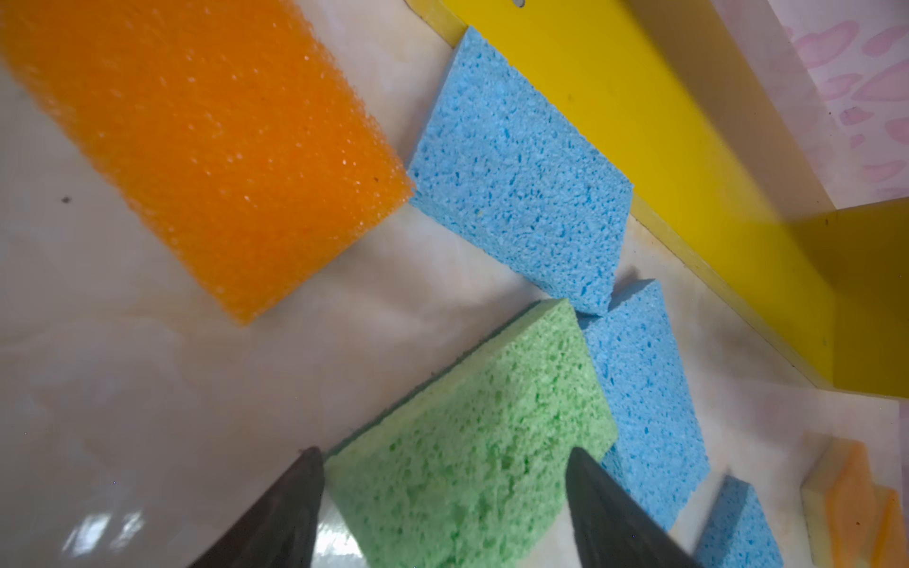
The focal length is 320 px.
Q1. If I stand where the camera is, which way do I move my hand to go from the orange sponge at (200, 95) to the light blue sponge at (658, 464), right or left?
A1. right

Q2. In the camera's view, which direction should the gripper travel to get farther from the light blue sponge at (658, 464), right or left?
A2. left

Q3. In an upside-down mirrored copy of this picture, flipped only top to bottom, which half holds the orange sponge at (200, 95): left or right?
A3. left

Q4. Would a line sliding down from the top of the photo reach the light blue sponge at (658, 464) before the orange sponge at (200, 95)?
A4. no

